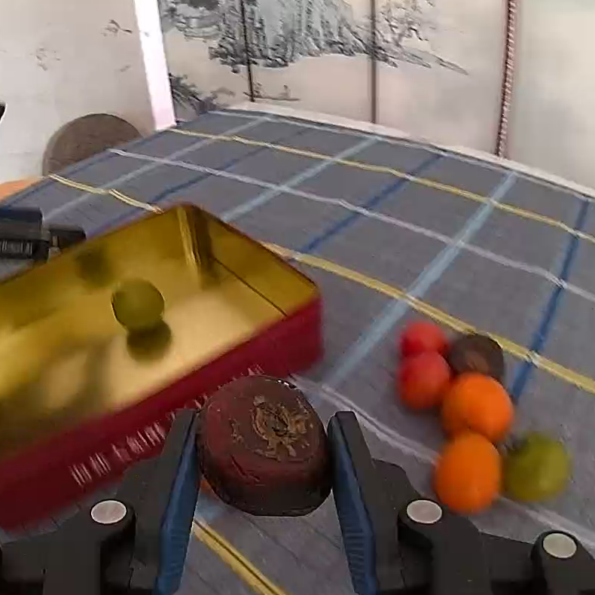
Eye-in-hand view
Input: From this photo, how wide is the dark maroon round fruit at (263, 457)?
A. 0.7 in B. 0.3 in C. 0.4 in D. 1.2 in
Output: D
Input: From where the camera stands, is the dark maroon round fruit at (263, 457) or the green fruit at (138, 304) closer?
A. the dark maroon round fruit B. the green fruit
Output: A
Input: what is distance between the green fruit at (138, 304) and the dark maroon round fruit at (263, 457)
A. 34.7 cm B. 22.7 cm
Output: B
